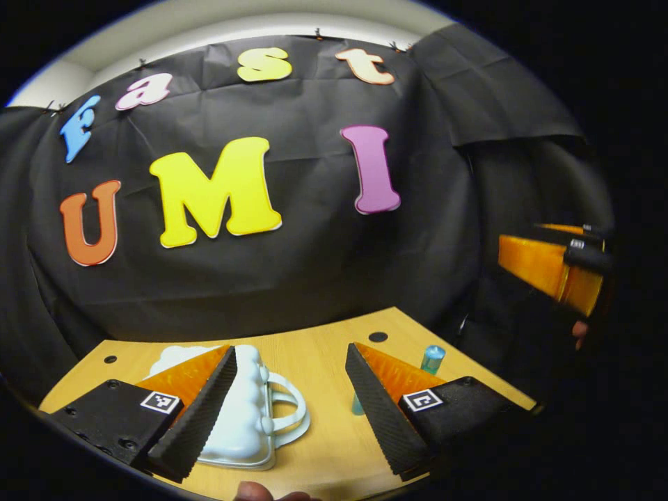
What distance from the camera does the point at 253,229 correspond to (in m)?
0.55

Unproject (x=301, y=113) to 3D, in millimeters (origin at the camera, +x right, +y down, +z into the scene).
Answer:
(-77, -477, 552)

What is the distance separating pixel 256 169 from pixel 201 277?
1.212 ft

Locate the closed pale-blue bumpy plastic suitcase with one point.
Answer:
(244, 410)

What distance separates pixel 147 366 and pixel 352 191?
0.83 metres

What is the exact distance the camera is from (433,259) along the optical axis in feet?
2.27

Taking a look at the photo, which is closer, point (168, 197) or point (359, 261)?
point (168, 197)

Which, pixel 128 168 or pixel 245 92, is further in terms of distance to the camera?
pixel 245 92

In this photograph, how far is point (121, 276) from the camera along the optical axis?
0.43 meters

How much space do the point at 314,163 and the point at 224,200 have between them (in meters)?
0.28

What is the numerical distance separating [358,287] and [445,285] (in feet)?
1.10

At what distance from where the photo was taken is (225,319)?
22.03 inches

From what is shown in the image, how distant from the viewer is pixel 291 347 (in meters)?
0.54

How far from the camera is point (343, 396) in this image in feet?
1.14

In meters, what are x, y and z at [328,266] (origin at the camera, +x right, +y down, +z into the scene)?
(-0.016, 0.053, 0.629)

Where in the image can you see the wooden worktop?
(331,444)

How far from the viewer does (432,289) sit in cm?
71.2

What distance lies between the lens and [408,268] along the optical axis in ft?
2.35

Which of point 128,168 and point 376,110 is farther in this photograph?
point 376,110
